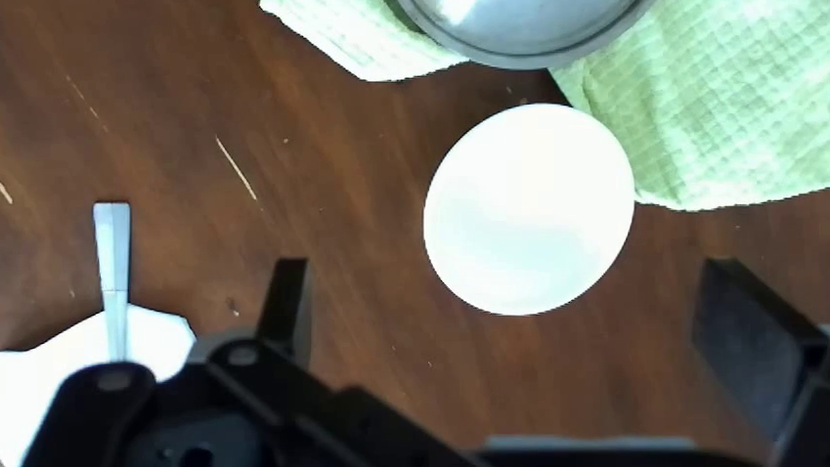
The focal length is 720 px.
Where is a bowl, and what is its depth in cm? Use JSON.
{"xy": [529, 210], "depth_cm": 47.0}
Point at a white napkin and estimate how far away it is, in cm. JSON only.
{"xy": [34, 379], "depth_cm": 44.1}
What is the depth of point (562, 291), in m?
0.471
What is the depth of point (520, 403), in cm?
52.0
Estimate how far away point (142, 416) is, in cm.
10.2
